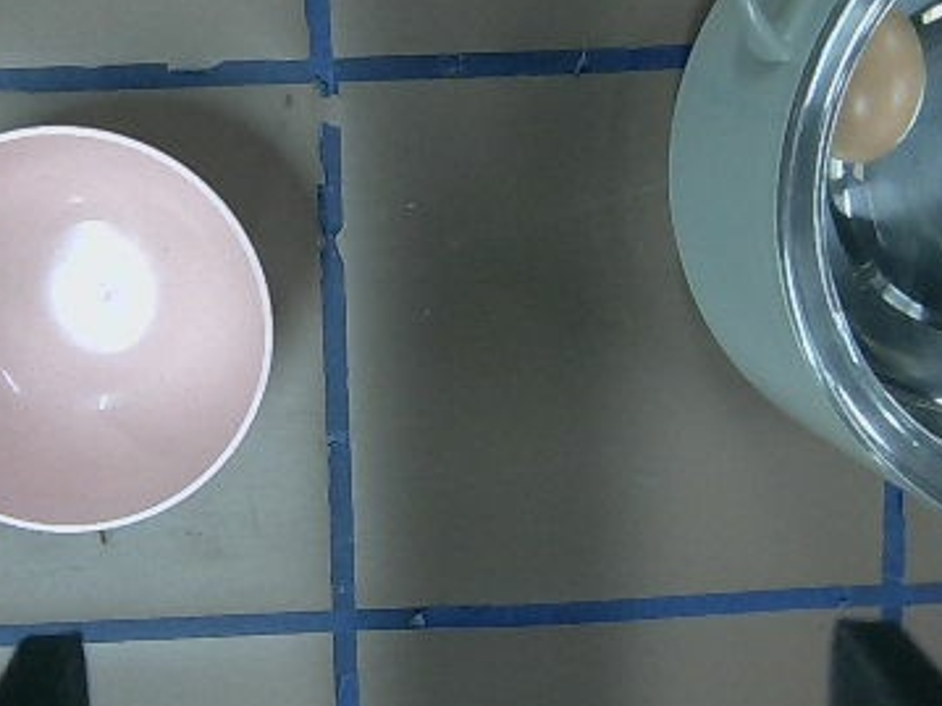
Relative to my gripper, is the egg on the left or the right? Return JSON.
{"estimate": "right"}

Relative to my gripper, is the bowl at column 66, row 311 on the left or the right? Return JSON.
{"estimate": "left"}

How far ahead of the fingertips is the bowl at column 66, row 311, measured along the gripper's pointing direction (centimetres)? No need to be exact. Return JSON.
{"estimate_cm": 33}

